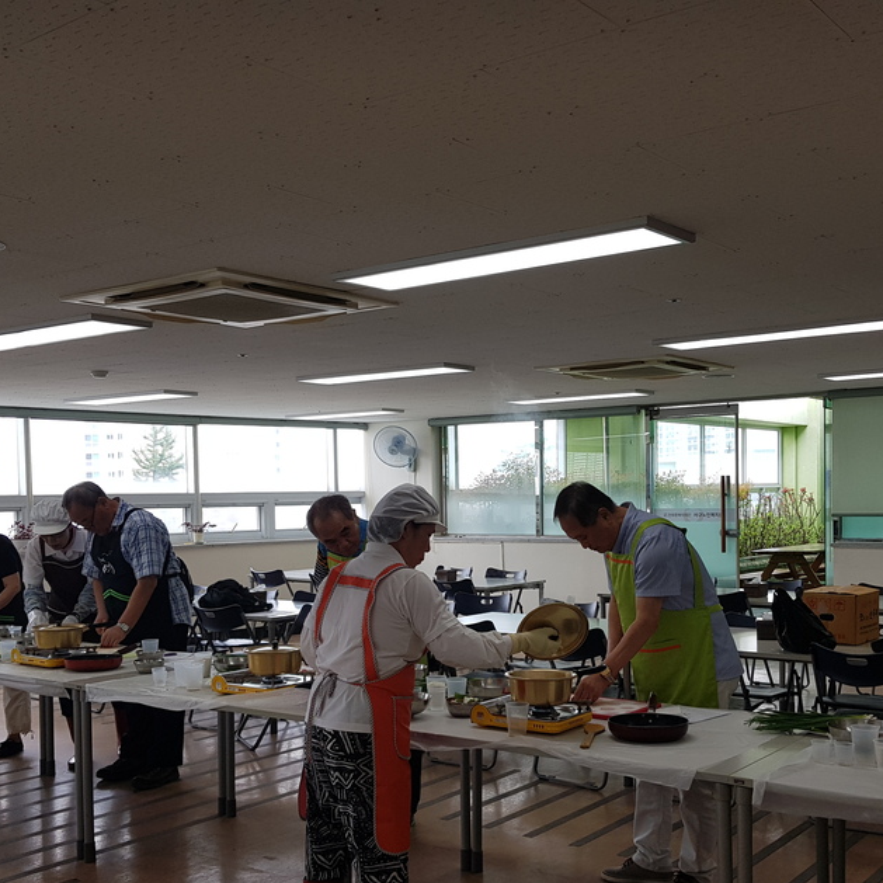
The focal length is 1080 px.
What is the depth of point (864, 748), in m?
3.049
